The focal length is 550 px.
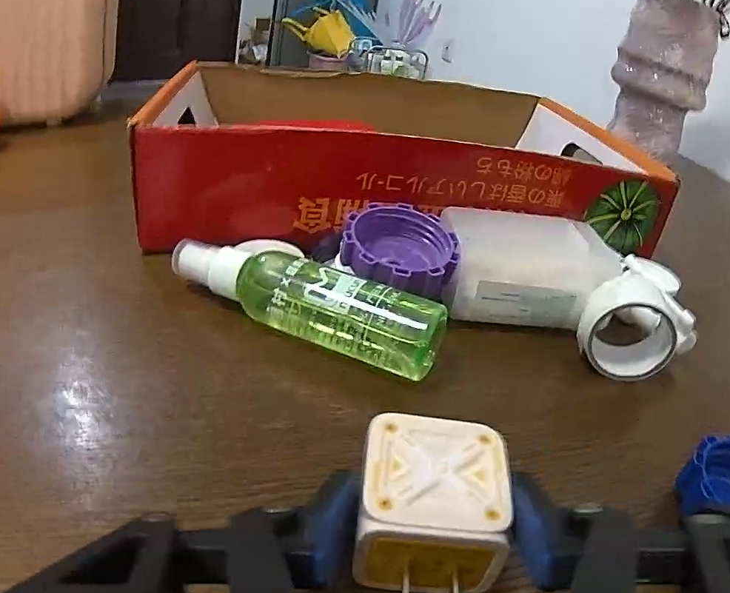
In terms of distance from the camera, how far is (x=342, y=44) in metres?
2.528

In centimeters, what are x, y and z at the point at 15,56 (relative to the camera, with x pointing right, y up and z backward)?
(-35.7, 24.6, -43.6)

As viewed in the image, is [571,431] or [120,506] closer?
[120,506]

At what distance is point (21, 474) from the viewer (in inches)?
6.13

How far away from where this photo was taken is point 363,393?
212mm

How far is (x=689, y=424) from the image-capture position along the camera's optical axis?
8.41 inches

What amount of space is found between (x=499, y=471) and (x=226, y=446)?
0.095 metres

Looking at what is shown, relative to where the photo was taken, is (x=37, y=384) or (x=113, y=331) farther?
(x=113, y=331)

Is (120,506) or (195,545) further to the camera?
(120,506)

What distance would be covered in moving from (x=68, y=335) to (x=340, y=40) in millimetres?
2611

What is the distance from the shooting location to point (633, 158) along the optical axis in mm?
357

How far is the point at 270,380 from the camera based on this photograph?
213 millimetres

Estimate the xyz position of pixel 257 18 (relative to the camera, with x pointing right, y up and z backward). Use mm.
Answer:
(-930, 2277, -4071)

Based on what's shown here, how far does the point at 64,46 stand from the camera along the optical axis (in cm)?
45.1

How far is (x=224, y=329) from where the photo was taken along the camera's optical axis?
0.781ft

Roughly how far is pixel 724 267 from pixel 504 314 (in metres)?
0.269

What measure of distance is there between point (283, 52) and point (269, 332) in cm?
304.7

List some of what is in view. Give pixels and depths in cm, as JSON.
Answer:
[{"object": "plug", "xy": [436, 506], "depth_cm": 12.5}]
